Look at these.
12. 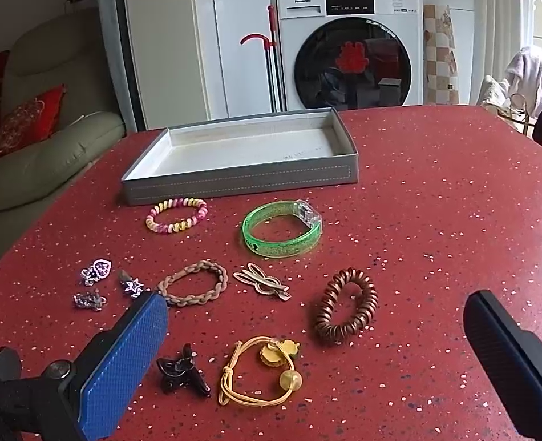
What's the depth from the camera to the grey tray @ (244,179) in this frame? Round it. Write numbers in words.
Sixteen inches.
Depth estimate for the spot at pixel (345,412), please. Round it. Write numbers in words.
Seven inches.
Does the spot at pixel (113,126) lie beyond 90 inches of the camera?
No.
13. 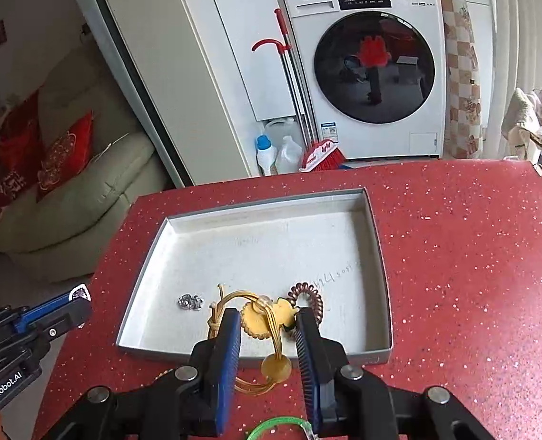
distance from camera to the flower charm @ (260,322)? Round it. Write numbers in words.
Five inches.
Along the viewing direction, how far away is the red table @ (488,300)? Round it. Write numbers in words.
Nine inches.
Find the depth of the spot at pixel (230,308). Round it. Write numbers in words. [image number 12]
Ten inches.
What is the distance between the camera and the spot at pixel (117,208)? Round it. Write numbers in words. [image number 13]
Thirty-seven inches.
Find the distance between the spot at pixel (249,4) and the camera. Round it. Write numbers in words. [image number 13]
Thirty-six inches.
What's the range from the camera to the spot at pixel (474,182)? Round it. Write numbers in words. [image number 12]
Fifteen inches.
